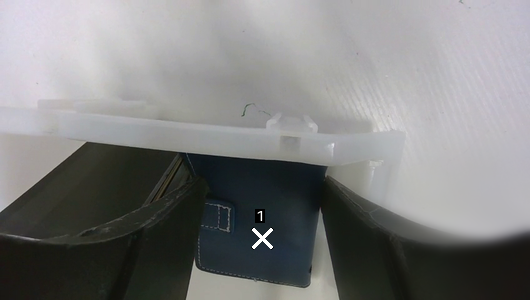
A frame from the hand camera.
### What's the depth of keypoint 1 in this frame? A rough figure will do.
0.15 m

